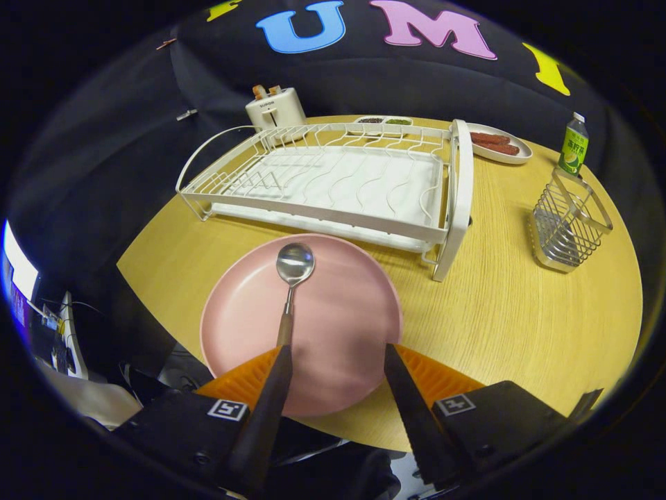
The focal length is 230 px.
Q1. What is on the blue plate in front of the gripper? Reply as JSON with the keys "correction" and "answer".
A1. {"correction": "The plate is pink, not blue.", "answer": "A spoon is seen over it."}

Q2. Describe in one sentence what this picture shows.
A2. A wide-angle view from a gripper shows a tabletop with a dish rack, a plate with a spoon over it, a toaster, a bottle and a small basket, against a dark backdrop with colorful letters.

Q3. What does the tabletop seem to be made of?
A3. Light-colored wood

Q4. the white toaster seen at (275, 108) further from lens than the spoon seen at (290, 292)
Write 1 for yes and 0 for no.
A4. 1

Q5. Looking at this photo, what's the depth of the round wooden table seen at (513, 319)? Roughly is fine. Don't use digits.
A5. one hundred fifty-eight millimetres

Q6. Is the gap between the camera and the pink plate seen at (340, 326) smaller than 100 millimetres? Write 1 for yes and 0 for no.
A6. 0

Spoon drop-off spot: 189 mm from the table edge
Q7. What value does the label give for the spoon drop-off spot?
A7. The label gives 189 mm from the table edge.

